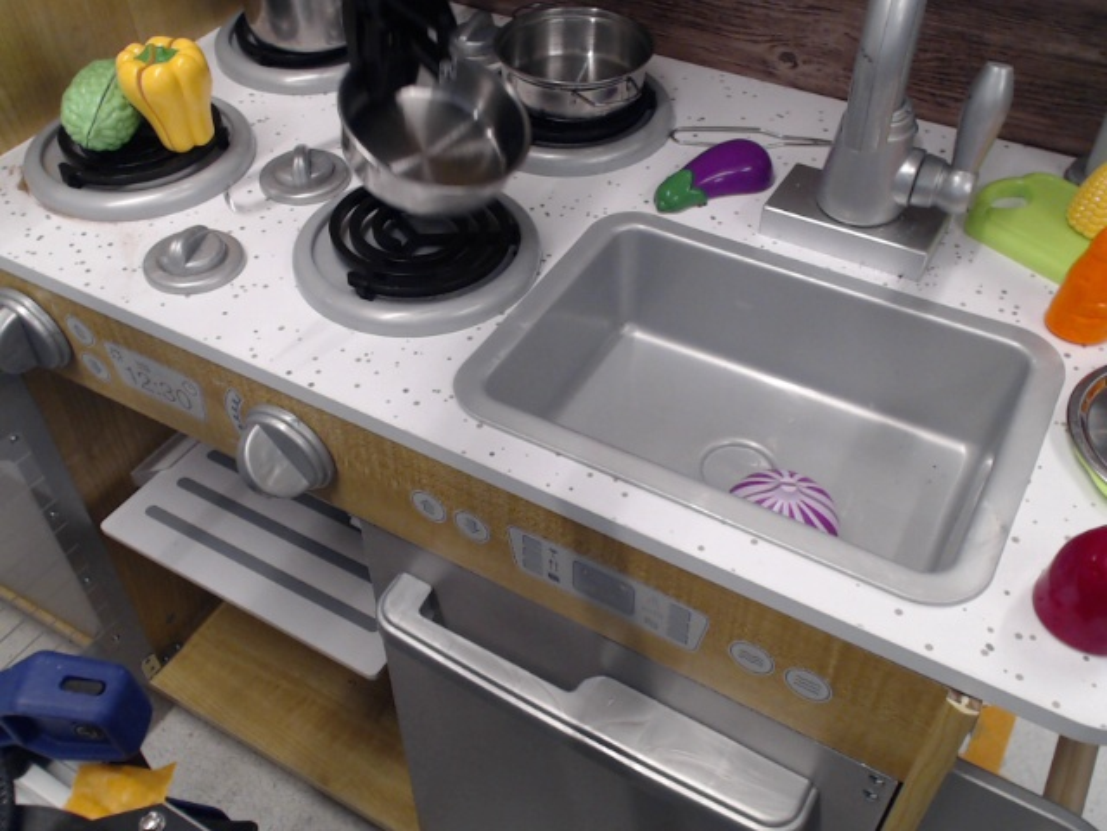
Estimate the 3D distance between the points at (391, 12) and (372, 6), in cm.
2.0
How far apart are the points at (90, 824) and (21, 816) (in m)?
0.018
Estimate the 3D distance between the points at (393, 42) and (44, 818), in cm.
37.9
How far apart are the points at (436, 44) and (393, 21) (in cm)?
2.7
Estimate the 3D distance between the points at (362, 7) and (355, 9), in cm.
0.4
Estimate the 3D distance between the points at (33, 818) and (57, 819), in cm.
0.6
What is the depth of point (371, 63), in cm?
52.5
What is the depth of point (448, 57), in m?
0.499
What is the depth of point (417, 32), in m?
0.504
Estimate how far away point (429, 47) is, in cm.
49.8
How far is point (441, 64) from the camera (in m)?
0.500
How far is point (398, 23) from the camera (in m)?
0.504
